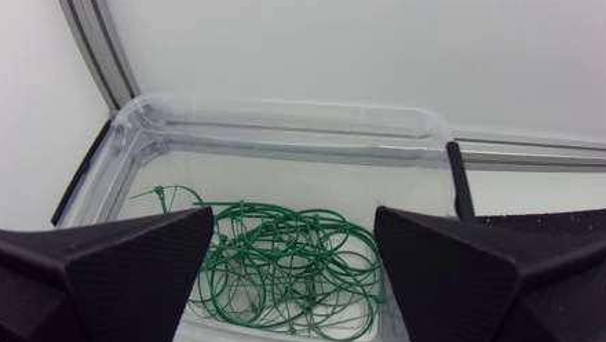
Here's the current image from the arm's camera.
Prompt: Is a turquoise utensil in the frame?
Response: no

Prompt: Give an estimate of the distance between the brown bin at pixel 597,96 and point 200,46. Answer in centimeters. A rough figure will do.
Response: The camera can't see the brown bin from here.

